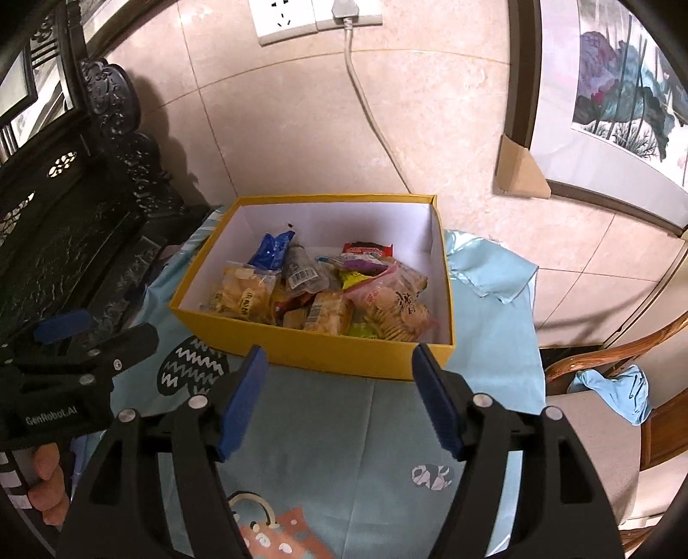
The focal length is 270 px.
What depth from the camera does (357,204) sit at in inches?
14.89

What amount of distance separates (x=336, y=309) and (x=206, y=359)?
22.7 cm

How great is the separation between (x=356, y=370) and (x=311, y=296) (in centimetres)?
10.9

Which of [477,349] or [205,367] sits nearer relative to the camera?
[477,349]

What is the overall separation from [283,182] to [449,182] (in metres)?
0.283

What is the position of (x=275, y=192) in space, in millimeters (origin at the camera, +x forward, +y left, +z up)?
(458, 120, 164)

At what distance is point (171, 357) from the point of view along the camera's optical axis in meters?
0.360

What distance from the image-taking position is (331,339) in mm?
232

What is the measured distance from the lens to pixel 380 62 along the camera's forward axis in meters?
0.256

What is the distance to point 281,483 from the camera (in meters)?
0.239

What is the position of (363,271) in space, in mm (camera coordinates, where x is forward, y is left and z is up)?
(330, -27, 13)

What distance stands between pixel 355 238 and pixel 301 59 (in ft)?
0.974

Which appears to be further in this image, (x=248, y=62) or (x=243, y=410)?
(x=248, y=62)

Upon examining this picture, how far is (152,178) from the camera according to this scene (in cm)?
36.1

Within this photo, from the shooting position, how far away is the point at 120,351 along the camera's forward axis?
8.8 centimetres

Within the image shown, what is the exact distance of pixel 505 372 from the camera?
28.5 cm

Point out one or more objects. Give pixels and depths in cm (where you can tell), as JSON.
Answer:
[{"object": "blue packet", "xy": [273, 249], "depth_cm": 33.1}, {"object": "wooden chair", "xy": [602, 408]}]

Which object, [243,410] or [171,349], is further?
[171,349]
